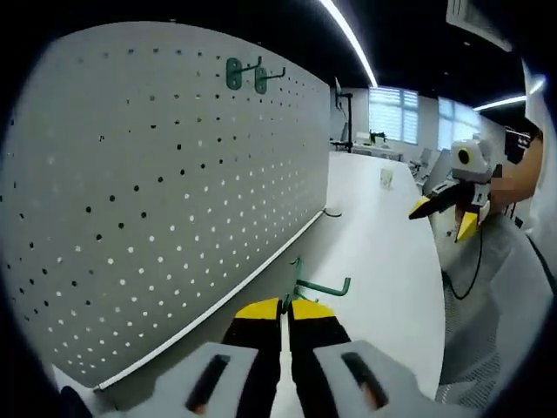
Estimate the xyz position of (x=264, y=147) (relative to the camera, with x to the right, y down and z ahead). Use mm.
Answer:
(-25, -95, 259)

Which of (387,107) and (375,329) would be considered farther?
(387,107)

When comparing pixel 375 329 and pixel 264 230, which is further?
pixel 264 230

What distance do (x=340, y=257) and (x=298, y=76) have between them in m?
0.37

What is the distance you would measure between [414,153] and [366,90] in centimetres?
248.6

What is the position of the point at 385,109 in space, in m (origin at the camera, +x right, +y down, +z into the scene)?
(3.281, -3.220, 4.403)

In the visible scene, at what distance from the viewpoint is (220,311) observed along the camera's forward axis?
9.53 inches

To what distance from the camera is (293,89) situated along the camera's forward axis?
0.916ft

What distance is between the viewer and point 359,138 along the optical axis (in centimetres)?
350.7

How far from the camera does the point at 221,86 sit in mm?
166

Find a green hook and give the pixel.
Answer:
(320,286)

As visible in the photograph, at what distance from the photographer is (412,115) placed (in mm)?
4031

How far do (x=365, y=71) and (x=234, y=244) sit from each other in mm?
5445

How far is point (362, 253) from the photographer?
0.36 m

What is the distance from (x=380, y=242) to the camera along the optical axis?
392 millimetres

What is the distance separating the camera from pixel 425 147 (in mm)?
4114

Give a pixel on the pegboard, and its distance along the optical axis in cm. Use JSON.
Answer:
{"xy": [174, 174], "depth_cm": 15.7}

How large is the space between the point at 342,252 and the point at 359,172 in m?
0.80

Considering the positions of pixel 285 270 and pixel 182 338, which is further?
pixel 285 270
